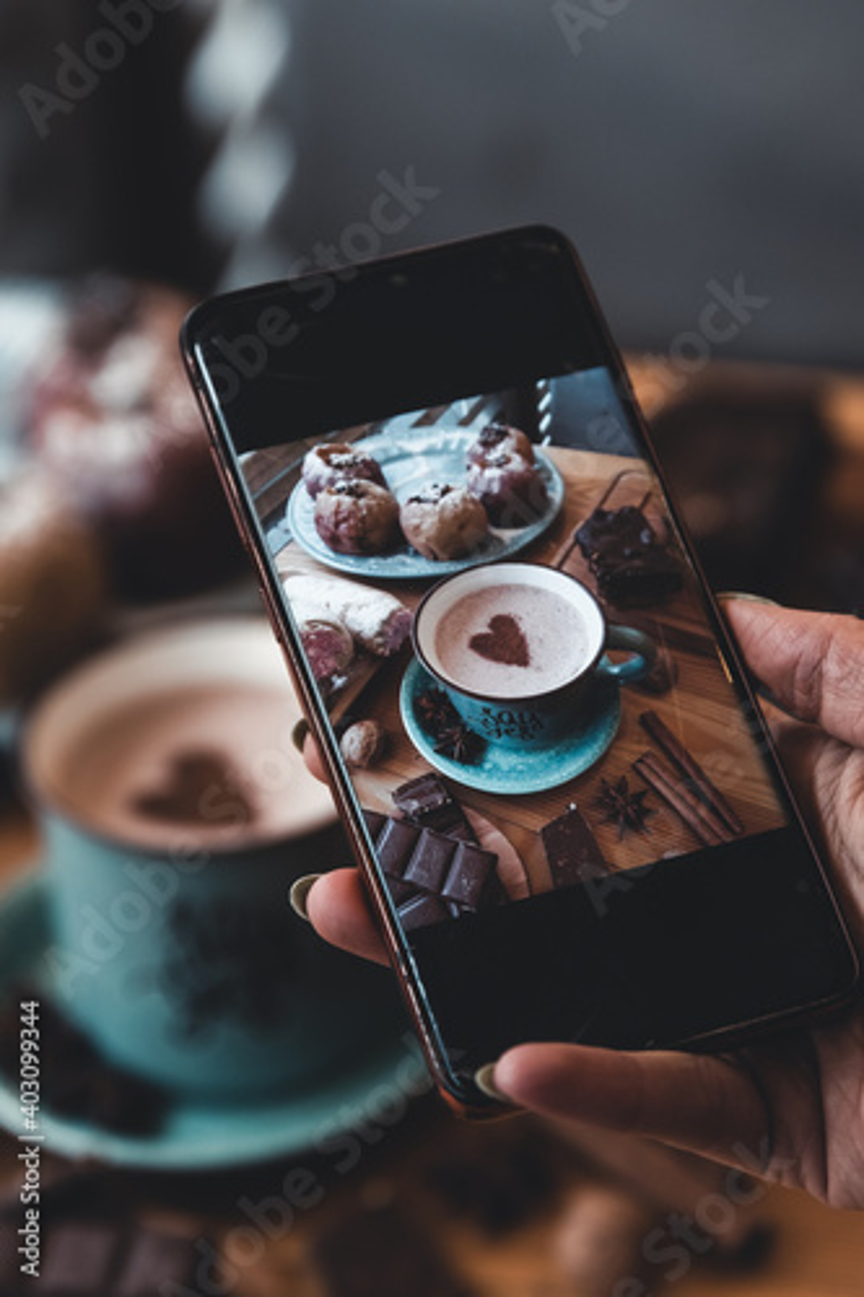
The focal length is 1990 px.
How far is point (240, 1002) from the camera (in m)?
0.422
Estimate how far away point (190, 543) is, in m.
0.531
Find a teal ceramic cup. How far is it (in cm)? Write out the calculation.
Position in the image: (190, 867)
Edges: (133, 639), (247, 1090)
Span in the image = sqrt((247 - 133)^2 + (1090 - 639)^2) = 465 px
Physical span: about 10.0 cm
Depth = focal length * physical span / span in the image = 1990 * 10.0 / 465 = 42.8 cm
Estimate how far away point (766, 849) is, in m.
0.331
